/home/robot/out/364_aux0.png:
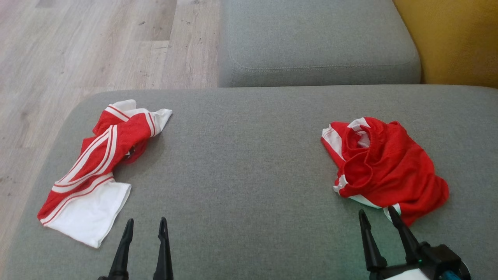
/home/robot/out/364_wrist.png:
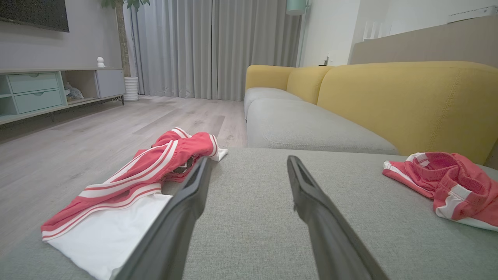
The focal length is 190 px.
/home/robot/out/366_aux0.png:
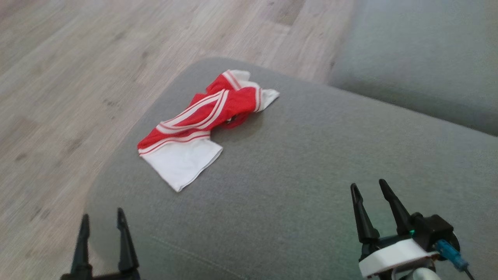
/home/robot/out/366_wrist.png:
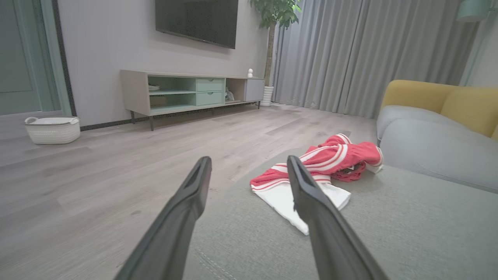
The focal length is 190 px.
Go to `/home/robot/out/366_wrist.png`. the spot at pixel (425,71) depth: 2.790 metres.
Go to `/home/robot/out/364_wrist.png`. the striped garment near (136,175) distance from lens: 0.279 metres.
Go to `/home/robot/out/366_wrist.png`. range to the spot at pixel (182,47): 2.150 metres.
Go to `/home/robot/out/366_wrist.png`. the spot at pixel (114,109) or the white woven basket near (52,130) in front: The white woven basket near (52,130).
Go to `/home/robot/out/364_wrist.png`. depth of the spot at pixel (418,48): 1.062 metres.
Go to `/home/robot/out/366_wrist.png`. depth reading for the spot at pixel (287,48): 3.798 metres.
